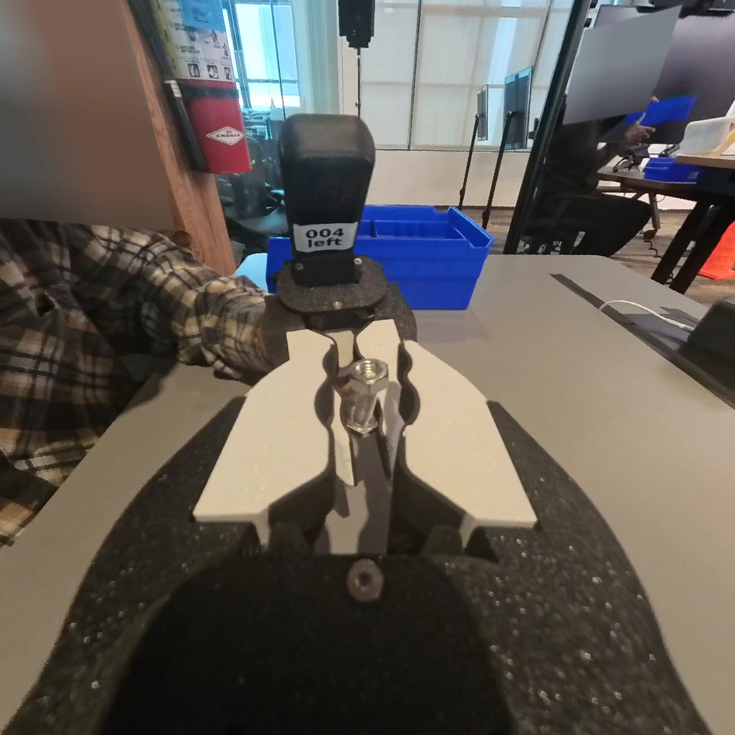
1. Does the point at x=250, y=335 lie farther from the camera than the point at x=258, y=25?
no
2. Along the viewing direction, how far away is the point at x=314, y=258?
20.8 cm
3. Is the point at x=131, y=635 nearer to the camera than the point at x=734, y=355, or the other way round?
the point at x=131, y=635
4. Need the closer of the point at x=545, y=138 and the point at x=77, y=539 to the camera.
the point at x=77, y=539
5. Please estimate how far the point at x=131, y=635 lies from the point at x=545, y=138.
137.6 cm
6. Next, the distance between the point at x=734, y=355 and the point at x=250, y=335.
52.6 cm
